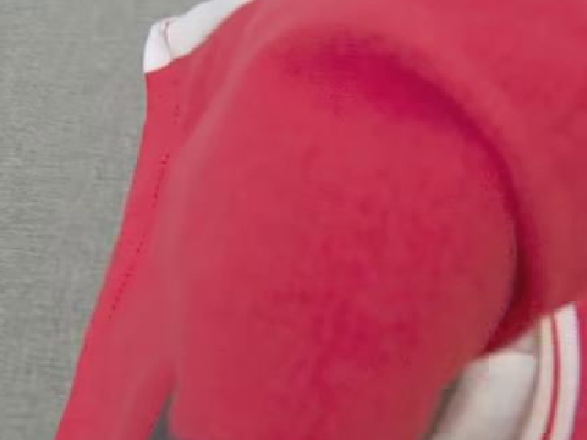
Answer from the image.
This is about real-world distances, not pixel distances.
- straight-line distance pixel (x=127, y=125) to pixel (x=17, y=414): 10.7 centimeters
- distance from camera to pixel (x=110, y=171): 24.1 centimeters
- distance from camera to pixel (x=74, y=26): 27.1 centimeters
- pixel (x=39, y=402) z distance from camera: 21.1 centimeters
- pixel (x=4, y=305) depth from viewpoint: 22.4 centimeters
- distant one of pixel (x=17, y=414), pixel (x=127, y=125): pixel (x=127, y=125)
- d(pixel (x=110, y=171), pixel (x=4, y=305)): 5.9 centimeters
